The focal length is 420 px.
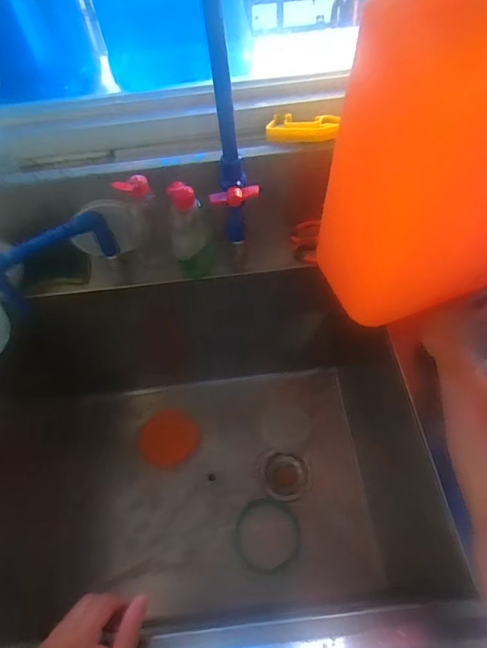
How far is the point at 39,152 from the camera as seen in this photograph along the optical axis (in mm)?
661

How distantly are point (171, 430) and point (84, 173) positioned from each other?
1.784 feet

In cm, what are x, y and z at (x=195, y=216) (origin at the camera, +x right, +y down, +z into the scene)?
(-6.8, -15.4, 60.1)

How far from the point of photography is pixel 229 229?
63.7 centimetres

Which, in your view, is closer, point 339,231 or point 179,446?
point 339,231

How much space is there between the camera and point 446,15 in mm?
318

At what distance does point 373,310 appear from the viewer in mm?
579

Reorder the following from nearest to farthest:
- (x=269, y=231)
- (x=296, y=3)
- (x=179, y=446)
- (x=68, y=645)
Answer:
(x=68, y=645) → (x=269, y=231) → (x=179, y=446) → (x=296, y=3)

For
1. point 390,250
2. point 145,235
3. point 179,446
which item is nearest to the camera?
point 390,250

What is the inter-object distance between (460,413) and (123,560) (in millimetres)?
690

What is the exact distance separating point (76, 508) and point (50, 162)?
2.281 feet

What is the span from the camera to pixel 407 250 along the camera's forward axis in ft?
1.771

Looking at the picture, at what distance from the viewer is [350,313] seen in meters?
0.594

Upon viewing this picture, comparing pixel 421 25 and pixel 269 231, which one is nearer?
pixel 421 25

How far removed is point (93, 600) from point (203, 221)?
47.6 centimetres

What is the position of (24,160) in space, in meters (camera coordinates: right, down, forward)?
(-0.341, -0.255, 0.657)

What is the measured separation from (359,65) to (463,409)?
0.425 metres

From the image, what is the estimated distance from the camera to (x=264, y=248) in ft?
2.514

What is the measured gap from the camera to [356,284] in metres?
0.576

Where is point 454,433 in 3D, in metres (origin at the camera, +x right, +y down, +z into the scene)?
(0.277, 0.143, 0.552)

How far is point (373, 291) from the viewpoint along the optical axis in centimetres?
57.1

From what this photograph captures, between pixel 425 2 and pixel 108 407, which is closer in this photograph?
pixel 425 2

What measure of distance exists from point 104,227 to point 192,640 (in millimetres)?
534
